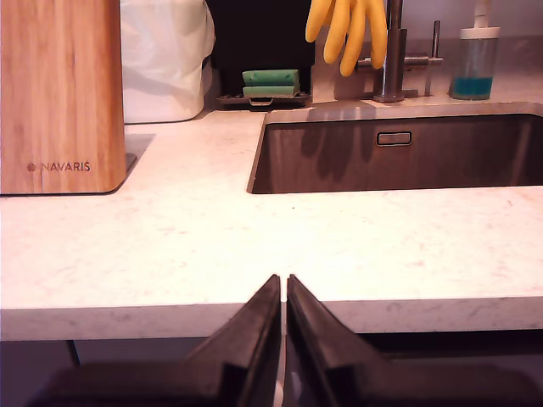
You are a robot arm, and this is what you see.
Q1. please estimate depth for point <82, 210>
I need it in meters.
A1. around 0.262 meters

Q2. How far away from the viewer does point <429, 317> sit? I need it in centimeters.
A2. around 17.2 centimeters

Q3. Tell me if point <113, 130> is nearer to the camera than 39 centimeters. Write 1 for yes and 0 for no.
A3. 1

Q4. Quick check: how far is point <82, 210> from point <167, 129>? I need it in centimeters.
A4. around 25.3 centimeters

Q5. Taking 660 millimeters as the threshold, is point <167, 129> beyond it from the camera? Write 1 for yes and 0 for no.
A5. 0

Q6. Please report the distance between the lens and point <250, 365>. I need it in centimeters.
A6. around 7.7 centimeters

